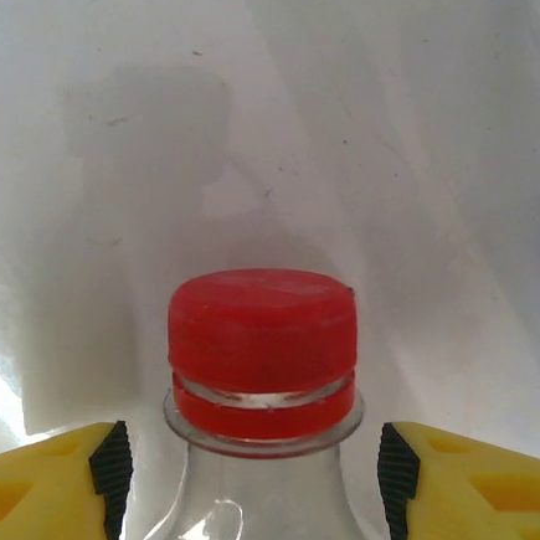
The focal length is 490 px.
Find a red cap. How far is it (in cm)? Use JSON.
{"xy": [251, 330], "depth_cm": 7.7}
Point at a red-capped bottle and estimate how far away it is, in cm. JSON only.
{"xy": [262, 402], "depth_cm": 8.1}
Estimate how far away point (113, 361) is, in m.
0.10
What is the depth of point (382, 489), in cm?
9.1
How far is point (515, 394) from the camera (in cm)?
12.2
